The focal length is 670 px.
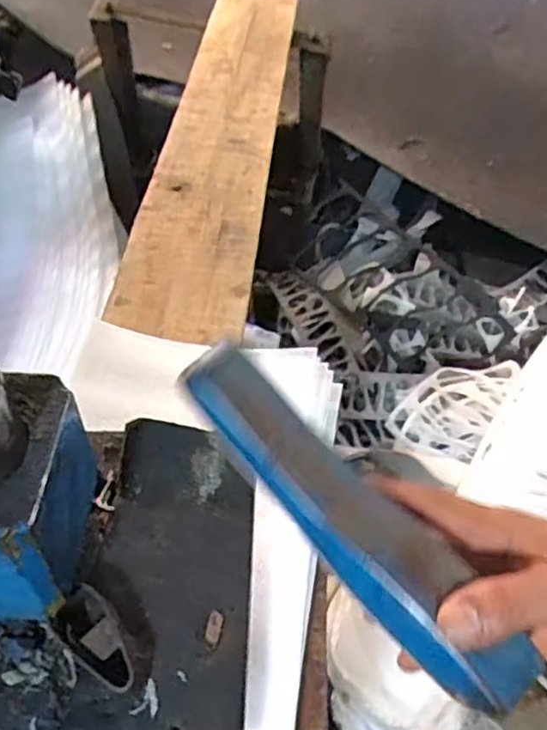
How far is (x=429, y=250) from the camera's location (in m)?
1.675

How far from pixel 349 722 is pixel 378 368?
746mm

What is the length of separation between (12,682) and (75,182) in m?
1.418

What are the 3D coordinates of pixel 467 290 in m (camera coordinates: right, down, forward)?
(0.463, -0.177, 1.623)

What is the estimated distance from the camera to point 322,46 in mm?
1432

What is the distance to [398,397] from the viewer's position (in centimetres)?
152.6

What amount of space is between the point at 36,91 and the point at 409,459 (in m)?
1.324

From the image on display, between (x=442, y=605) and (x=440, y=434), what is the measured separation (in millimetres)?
1198

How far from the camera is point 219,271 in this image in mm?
873

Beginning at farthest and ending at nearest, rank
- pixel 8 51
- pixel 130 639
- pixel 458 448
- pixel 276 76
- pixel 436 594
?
pixel 8 51
pixel 458 448
pixel 276 76
pixel 130 639
pixel 436 594

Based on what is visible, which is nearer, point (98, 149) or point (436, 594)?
point (436, 594)

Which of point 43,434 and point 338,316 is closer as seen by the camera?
point 43,434

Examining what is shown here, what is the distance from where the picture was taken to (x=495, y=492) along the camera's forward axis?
4.267ft

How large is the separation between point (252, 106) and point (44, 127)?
74.7 centimetres

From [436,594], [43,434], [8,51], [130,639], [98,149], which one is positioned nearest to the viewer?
[436,594]

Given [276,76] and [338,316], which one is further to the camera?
[338,316]

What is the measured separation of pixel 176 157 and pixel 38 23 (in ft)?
3.659

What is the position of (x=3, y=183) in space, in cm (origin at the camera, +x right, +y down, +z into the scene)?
(-62.4, -42.0, 154.5)

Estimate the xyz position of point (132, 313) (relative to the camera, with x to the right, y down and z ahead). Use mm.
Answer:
(-173, -63, 820)

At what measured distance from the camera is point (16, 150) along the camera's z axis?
1585 millimetres

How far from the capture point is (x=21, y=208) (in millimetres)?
1555

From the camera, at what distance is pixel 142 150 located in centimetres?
174.3

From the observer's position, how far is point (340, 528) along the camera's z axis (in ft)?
1.045
